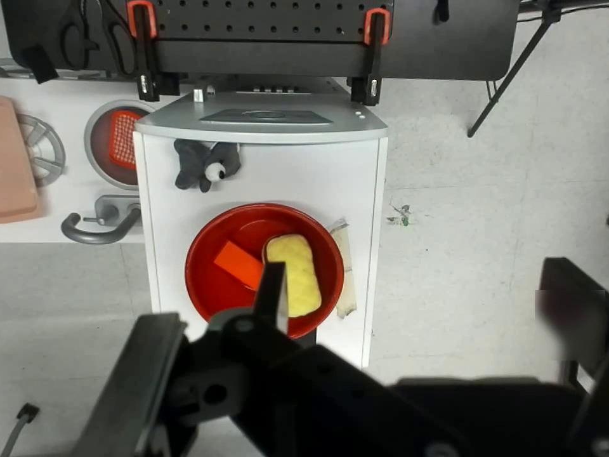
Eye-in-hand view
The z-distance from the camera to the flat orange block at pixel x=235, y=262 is 20 inches.
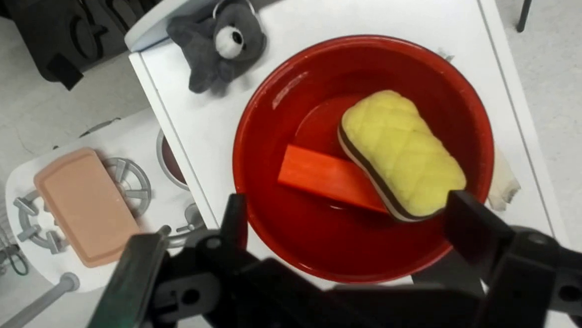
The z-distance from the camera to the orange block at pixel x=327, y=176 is 10 inches.
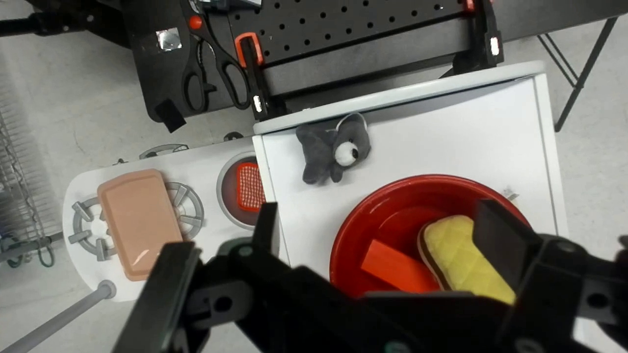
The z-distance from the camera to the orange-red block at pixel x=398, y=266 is 12 inches.
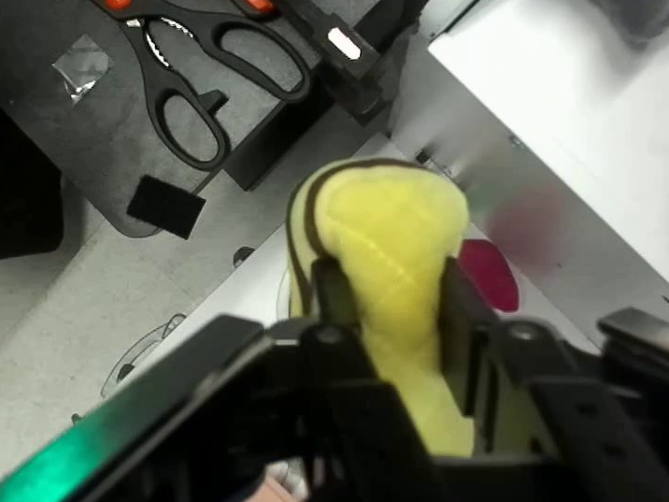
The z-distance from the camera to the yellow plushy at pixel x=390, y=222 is 6 inches.
